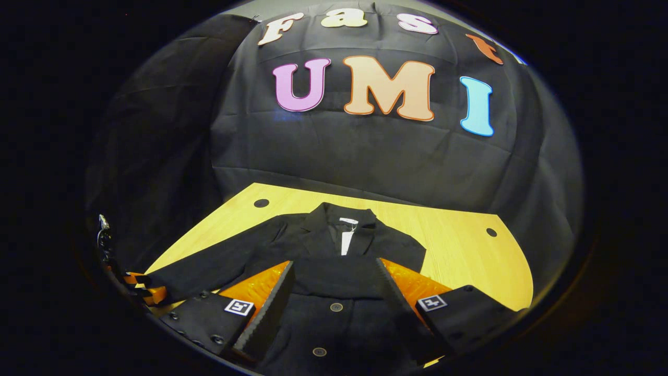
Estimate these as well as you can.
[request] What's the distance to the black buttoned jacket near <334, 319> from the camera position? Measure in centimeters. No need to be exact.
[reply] About 22 cm.
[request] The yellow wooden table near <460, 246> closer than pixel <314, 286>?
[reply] No.
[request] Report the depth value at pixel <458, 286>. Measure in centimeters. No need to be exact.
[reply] About 25 cm.
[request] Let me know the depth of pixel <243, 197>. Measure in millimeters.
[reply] About 596 mm.
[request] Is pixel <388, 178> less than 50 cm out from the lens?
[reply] No.
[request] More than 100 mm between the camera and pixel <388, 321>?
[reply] Yes.
